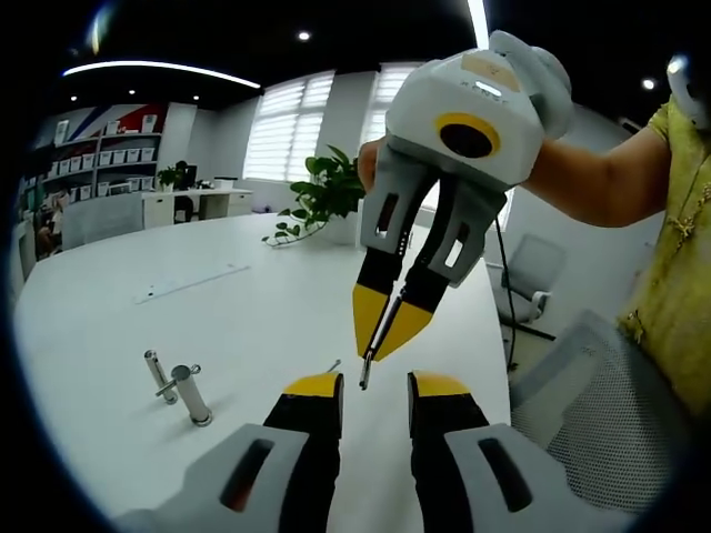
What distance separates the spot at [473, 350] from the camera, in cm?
35.8 centimeters.

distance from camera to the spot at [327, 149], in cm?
266.2 centimeters.

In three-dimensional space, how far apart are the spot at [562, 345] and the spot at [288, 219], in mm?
1177 millimeters.

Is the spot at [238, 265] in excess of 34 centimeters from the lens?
Yes.

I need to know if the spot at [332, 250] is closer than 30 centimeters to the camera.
No.

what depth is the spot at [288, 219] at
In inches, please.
44.0 inches.

